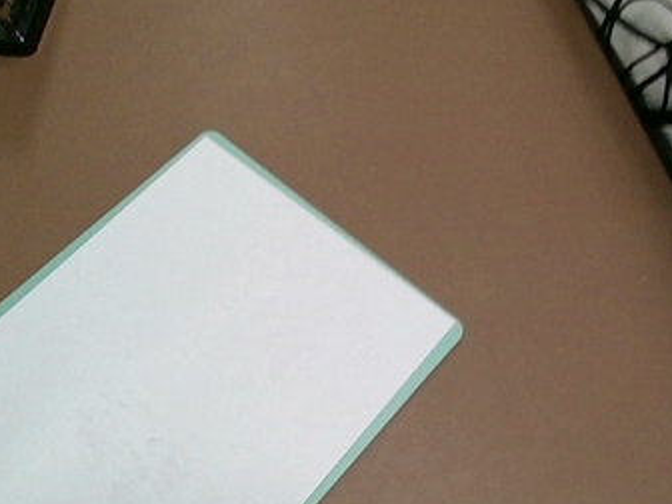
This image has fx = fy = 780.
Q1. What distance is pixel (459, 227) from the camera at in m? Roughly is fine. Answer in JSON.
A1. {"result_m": 0.50}

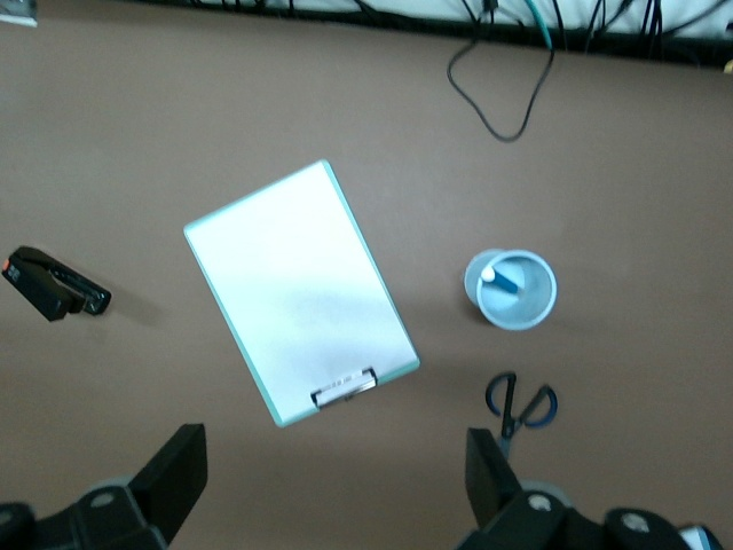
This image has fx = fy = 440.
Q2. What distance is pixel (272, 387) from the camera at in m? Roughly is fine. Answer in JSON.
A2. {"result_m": 0.62}

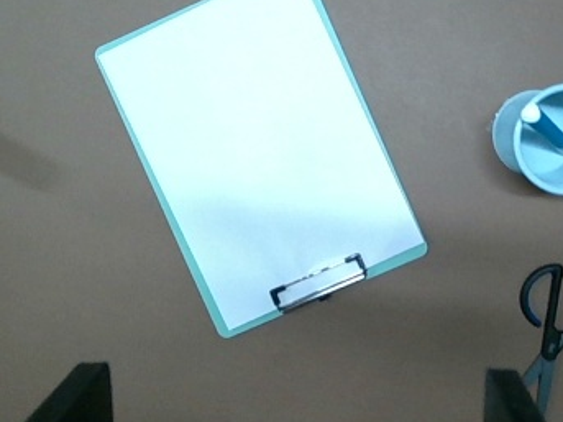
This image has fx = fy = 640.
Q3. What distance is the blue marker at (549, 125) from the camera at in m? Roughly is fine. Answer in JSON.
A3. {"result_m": 0.50}

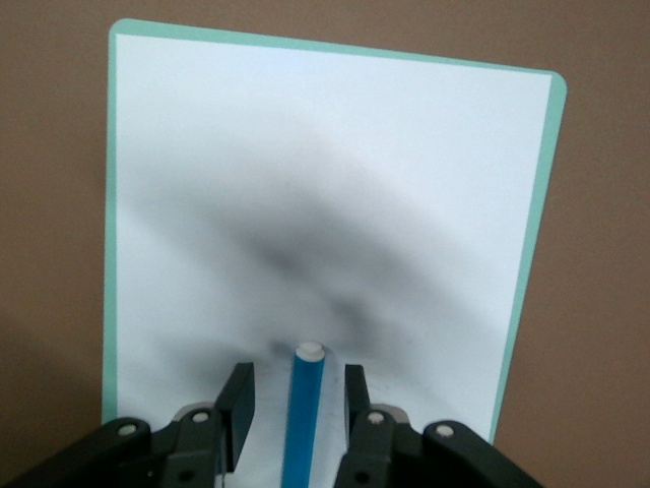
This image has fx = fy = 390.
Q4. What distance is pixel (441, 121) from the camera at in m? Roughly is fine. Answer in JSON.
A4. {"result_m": 0.19}

